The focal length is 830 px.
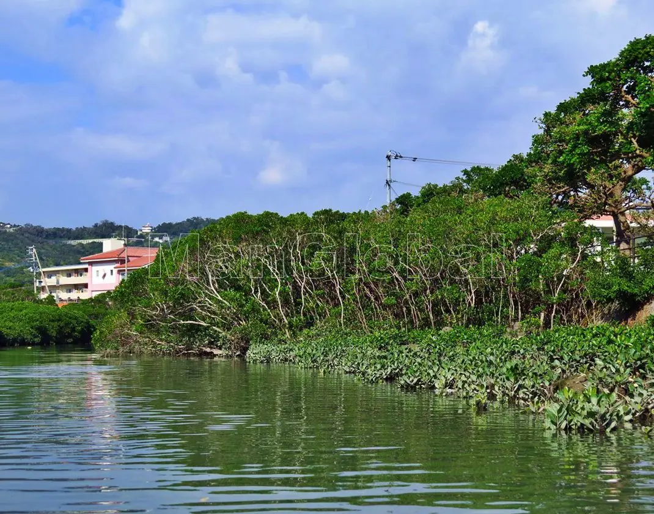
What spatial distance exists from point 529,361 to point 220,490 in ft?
37.3

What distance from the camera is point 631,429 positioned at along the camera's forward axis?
14344 mm

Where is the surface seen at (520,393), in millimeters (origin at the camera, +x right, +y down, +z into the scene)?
(4194, 2948, 17984)

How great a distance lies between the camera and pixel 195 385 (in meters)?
25.1

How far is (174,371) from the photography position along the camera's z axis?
31984mm

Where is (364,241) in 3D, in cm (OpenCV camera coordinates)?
(173, -72, 3828)

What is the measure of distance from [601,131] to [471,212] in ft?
27.4

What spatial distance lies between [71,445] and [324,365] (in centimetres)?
1992

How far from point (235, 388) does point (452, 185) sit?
28.3 m

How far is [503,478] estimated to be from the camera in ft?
32.9

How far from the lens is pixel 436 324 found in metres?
37.7

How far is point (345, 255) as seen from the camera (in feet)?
129

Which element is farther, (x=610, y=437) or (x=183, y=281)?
(x=183, y=281)

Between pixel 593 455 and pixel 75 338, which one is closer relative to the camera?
pixel 593 455

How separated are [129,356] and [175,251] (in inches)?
252

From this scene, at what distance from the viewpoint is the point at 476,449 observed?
12336 millimetres

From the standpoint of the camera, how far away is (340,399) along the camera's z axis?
66.9 feet

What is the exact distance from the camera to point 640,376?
15945 mm

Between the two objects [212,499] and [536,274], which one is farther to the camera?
[536,274]

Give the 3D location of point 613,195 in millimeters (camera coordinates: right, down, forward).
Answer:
(11795, -2525, 34094)

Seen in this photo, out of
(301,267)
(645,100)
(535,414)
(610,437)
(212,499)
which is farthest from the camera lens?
(301,267)

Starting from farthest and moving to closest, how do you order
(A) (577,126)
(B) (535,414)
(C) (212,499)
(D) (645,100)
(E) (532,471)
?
(A) (577,126)
(D) (645,100)
(B) (535,414)
(E) (532,471)
(C) (212,499)

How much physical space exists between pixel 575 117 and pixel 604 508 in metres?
28.4
